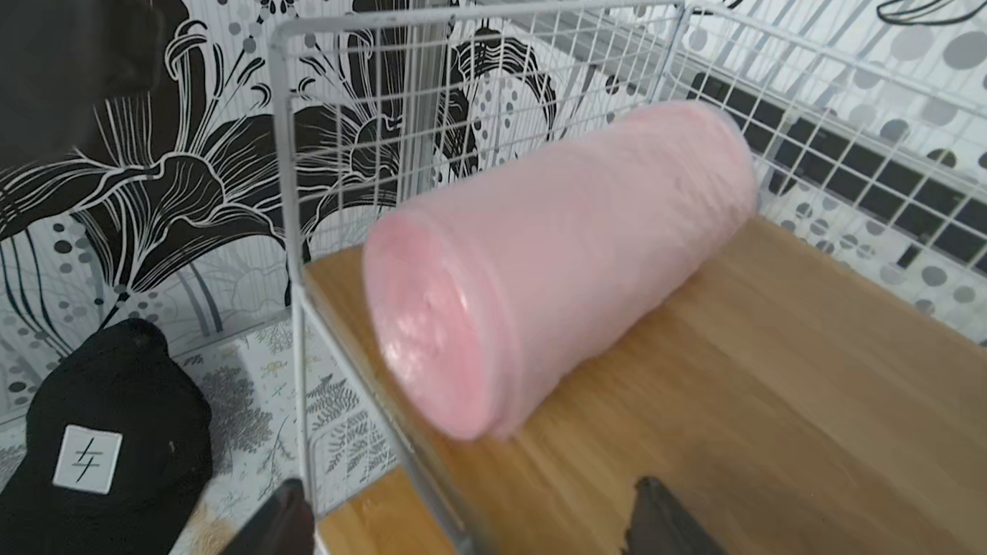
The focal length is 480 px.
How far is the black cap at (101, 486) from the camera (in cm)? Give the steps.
True span ≈ 15.2 cm
Opposite edges: (26, 452), (184, 524)
Apparent span = √((184 - 26)² + (524 - 452)²) = 174 px
Depth = focal length · true span / apparent span = 480 · 15.2 / 174 = 41.9 cm
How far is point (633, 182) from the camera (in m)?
0.130
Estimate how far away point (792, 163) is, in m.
0.327
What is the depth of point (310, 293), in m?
0.148
